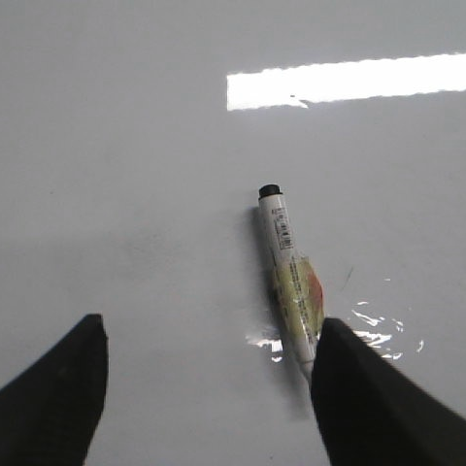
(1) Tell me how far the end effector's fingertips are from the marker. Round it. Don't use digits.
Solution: Seventeen centimetres.
